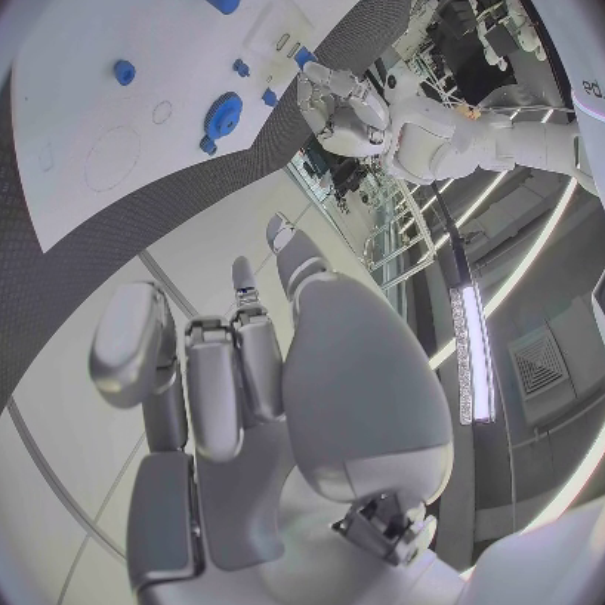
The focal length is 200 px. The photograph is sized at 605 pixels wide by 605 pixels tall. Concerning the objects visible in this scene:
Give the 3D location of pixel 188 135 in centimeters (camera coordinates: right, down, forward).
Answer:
(-14.9, -17.7, 20.3)

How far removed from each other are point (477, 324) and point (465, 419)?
245mm

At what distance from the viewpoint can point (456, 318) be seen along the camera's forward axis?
1.820 ft

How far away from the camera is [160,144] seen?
6.78 inches

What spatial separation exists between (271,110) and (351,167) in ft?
5.68

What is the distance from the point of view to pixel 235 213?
3.521 feet

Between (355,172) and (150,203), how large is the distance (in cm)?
193.9

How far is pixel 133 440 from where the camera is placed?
75.8 centimetres

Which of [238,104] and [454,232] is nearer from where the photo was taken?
[238,104]

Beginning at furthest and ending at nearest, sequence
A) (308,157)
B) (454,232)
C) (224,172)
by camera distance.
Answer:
1. (308,157)
2. (454,232)
3. (224,172)

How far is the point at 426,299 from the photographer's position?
105.33 inches

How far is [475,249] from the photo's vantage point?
285.4cm

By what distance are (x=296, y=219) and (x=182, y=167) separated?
1191 mm

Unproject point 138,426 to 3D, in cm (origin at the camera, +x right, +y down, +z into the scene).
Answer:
(-90.3, 55.2, 80.0)

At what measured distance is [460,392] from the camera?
469 mm

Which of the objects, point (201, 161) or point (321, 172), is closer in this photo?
point (201, 161)

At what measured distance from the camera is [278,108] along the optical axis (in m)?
0.34

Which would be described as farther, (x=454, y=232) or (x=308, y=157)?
(x=308, y=157)

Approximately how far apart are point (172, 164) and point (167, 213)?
110 mm

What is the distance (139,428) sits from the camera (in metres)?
0.80

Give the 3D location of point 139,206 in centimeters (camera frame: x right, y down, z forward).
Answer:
(-23.4, -11.1, 21.8)

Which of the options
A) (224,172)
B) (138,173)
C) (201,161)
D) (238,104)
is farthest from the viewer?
(224,172)

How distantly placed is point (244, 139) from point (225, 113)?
144 mm
